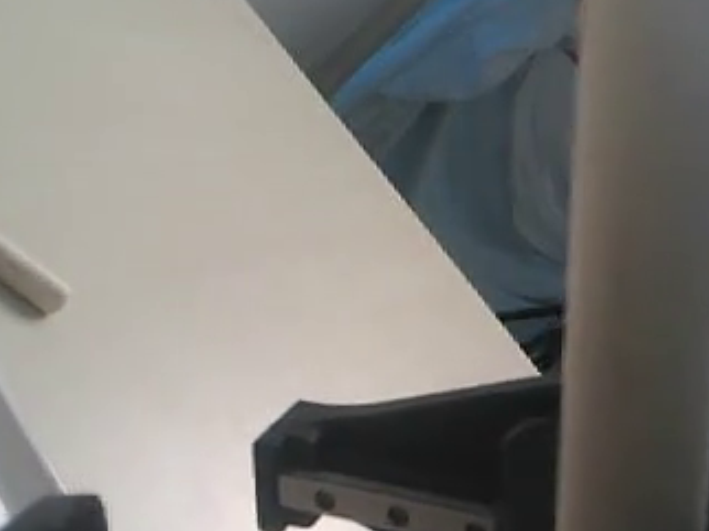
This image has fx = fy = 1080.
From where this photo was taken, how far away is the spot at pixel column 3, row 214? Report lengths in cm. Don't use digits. Forty-nine centimetres
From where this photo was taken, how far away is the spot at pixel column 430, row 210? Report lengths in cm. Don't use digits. One hundred ninety-nine centimetres
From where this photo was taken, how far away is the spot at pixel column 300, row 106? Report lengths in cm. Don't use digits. Eighty-eight centimetres
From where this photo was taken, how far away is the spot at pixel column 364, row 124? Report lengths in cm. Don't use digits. One hundred eighty-seven centimetres
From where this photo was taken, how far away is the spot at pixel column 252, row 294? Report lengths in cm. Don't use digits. Sixty-one centimetres
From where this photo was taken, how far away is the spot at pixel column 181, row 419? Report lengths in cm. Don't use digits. Forty-nine centimetres
